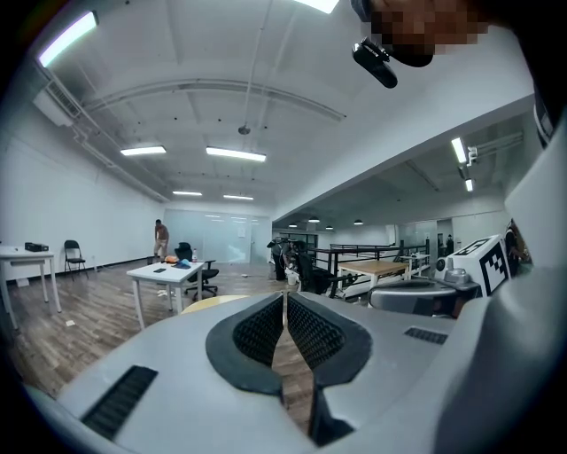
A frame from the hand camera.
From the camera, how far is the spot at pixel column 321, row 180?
roughly 279.3cm
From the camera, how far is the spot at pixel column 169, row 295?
roughly 152.9cm
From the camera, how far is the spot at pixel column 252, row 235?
roughly 643.2cm
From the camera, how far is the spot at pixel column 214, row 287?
roughly 263.5cm
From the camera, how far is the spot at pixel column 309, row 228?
roughly 680.3cm
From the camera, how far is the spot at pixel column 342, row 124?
roughly 206.6cm
